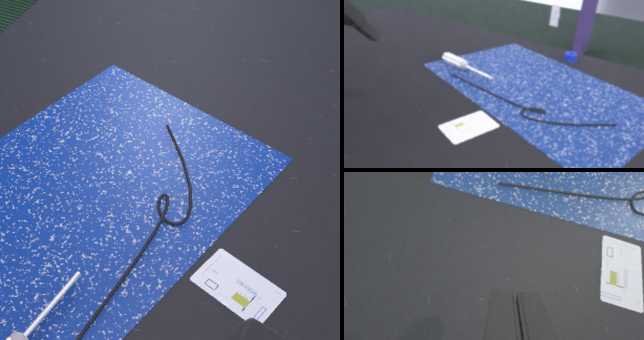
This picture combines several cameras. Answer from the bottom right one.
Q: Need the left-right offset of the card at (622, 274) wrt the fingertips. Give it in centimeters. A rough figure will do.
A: Right by 15 cm
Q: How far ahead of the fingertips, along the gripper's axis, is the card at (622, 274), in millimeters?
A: 136 mm
